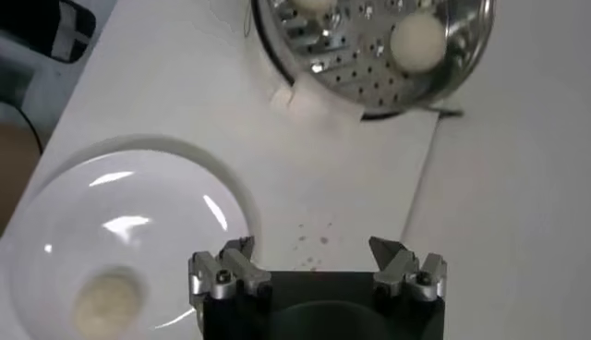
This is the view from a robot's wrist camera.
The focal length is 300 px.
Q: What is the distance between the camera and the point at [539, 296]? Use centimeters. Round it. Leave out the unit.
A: 32
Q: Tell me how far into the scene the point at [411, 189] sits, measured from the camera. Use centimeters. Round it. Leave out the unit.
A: 59
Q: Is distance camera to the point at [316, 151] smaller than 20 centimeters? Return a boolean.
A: false
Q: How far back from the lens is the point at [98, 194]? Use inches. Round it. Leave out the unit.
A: 17
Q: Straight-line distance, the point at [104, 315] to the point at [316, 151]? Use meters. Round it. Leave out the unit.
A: 0.40
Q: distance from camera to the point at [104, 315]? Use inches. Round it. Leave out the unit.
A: 16
